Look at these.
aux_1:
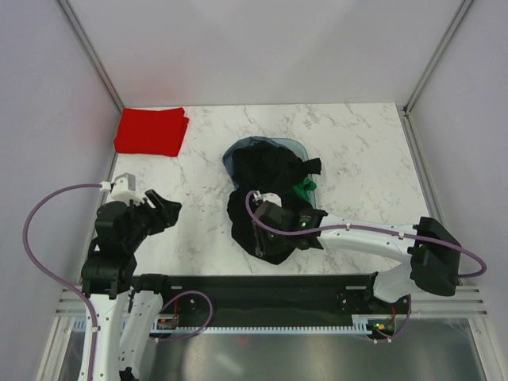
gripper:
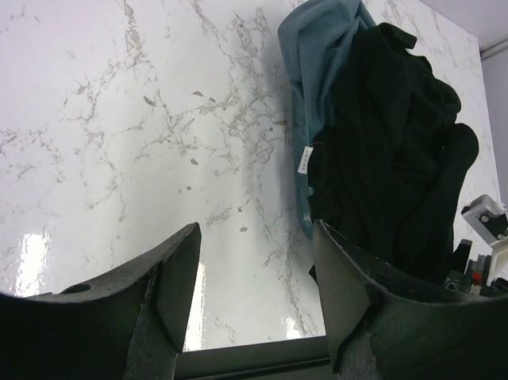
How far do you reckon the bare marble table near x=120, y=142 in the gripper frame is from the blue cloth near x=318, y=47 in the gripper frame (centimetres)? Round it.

25 centimeters

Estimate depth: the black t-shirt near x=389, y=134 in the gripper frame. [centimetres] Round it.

32 centimeters

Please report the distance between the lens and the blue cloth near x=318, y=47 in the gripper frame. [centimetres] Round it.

36 centimeters

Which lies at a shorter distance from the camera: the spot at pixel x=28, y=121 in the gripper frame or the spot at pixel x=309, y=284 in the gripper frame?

the spot at pixel x=28, y=121 in the gripper frame

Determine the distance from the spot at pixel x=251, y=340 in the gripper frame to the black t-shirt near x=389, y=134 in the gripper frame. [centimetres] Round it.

29 centimeters

